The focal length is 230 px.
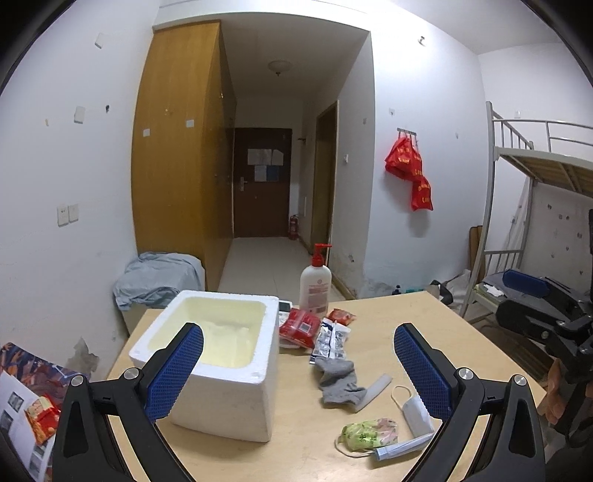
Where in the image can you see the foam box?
(222, 365)

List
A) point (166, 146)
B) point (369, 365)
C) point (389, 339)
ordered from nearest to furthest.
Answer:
point (369, 365), point (389, 339), point (166, 146)

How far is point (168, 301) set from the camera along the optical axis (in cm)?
117.8

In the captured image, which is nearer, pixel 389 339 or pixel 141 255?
pixel 389 339

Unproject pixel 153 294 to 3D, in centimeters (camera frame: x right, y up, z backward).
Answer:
(-85.6, -21.7, -114.5)

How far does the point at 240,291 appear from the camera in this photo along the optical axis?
224.8 cm

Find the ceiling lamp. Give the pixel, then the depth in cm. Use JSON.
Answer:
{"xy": [280, 67], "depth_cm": 203.1}

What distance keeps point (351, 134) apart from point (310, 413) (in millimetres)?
2148

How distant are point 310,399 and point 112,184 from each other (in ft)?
5.268

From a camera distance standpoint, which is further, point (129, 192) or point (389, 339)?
point (129, 192)

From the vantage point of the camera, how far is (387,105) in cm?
139.9

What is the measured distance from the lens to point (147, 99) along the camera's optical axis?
112.7 cm

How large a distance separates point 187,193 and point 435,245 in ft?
7.165

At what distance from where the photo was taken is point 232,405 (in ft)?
0.705

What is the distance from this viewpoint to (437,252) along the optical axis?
1.937 metres

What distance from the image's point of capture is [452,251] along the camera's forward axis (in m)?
1.984

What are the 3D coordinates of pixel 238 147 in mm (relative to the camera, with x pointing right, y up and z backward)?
(-1060, 1971, -3616)

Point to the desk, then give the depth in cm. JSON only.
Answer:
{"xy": [426, 326], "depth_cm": 53.8}

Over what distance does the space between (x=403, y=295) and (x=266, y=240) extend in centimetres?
346.6

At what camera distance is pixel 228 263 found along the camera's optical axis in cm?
294.9
